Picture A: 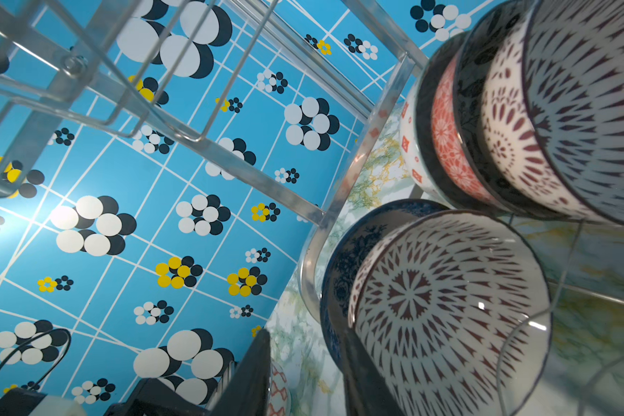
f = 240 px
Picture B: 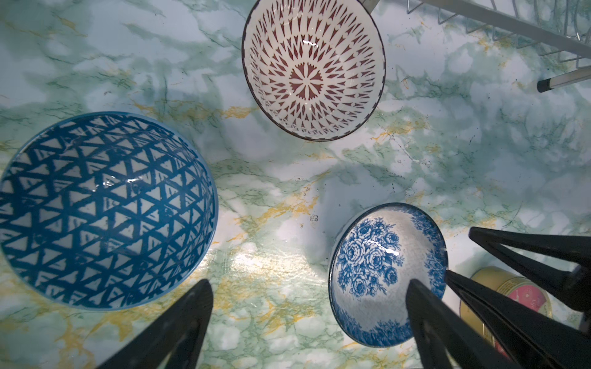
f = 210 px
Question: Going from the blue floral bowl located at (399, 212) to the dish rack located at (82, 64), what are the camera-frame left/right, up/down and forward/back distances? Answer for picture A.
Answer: 178 mm to the left / 73 mm up / 26 mm back.

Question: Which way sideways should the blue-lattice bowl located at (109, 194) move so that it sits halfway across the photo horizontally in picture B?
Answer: Right.

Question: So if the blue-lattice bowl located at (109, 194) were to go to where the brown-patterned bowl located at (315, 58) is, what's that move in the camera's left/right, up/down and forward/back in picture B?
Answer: 166 mm to the right / 121 mm up / 37 mm forward.

